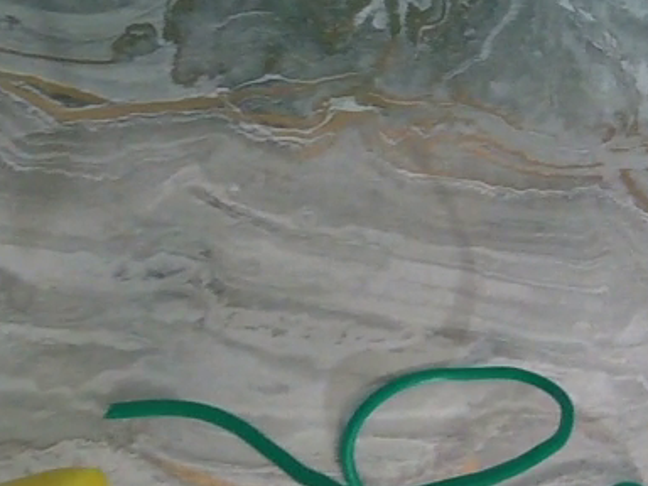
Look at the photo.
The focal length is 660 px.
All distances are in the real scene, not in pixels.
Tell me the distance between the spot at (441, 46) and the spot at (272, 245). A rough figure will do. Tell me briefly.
Approximately 6 centimetres.
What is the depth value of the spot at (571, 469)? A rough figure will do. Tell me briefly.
It's roughly 16 centimetres from the lens.
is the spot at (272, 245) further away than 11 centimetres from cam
Yes
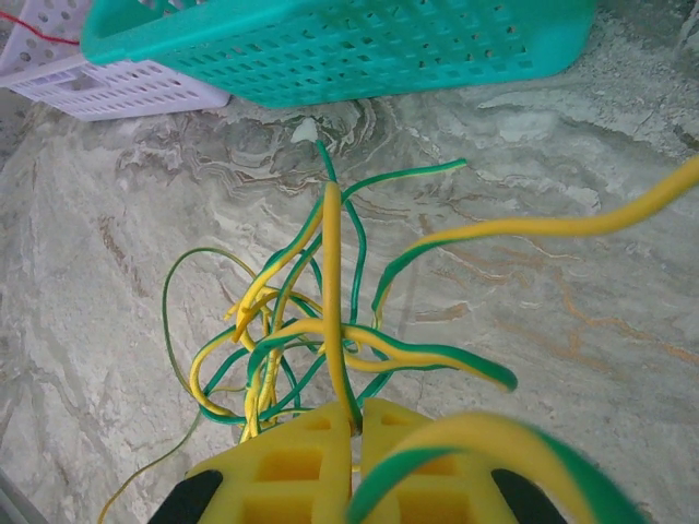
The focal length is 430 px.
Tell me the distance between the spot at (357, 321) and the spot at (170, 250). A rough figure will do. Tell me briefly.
Approximately 17 centimetres.
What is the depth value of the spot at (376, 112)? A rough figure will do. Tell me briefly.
It's roughly 24 centimetres from the lens.
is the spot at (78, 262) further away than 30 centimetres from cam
Yes
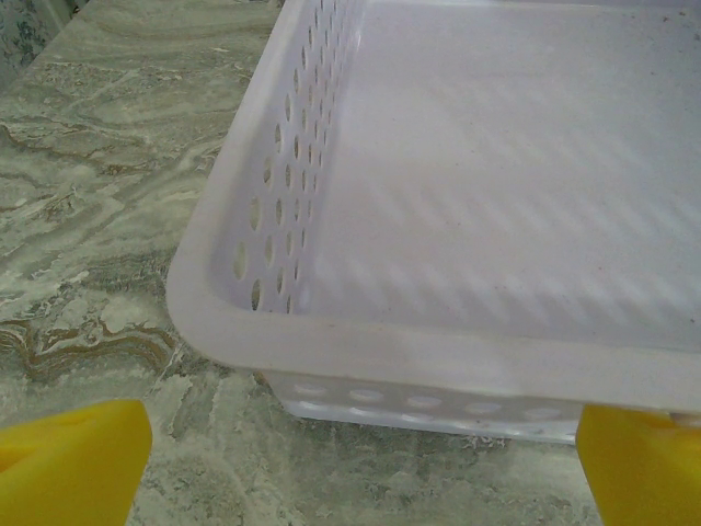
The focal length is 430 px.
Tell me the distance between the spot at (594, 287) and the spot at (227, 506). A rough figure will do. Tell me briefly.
Approximately 15 centimetres.
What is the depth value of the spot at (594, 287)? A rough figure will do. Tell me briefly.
It's roughly 17 centimetres from the lens.
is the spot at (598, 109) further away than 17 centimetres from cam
Yes
